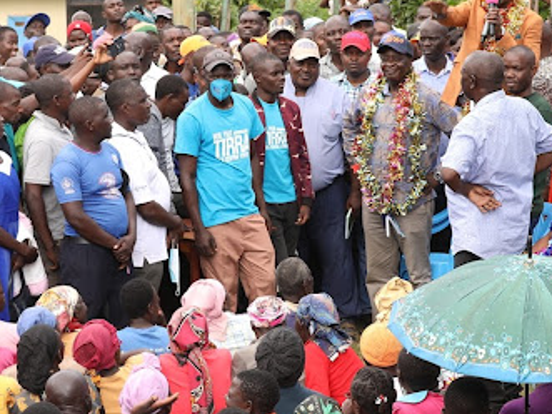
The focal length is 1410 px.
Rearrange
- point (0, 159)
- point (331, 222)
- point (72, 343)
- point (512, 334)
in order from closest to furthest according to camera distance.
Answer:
point (512, 334), point (72, 343), point (0, 159), point (331, 222)

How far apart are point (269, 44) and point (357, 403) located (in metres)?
7.09

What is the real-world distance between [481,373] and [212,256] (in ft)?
14.2

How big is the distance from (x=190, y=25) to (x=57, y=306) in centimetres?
751

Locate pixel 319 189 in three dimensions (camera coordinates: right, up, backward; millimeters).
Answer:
(323, 130, -10535)

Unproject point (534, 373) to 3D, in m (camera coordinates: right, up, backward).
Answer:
(1.05, -0.68, -5.73)

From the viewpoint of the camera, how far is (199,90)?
11.1m

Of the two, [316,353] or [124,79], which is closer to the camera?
[316,353]

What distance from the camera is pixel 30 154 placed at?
29.7 feet

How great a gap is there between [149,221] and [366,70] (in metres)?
2.09

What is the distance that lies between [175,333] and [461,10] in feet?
18.0

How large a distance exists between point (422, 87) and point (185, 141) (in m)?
1.70

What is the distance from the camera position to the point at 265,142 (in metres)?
10.1

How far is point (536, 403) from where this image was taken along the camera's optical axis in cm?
608

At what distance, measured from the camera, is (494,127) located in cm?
903

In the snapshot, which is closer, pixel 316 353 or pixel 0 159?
pixel 316 353

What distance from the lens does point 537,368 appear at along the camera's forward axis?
5743 millimetres

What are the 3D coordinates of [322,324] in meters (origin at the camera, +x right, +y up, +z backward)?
(0.24, -0.59, -7.13)

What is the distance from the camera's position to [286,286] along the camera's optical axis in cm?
809

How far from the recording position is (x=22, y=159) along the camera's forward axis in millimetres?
9468

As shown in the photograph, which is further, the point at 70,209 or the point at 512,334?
the point at 70,209

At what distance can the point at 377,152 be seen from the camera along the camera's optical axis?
32.4 feet

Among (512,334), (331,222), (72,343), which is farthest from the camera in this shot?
(331,222)
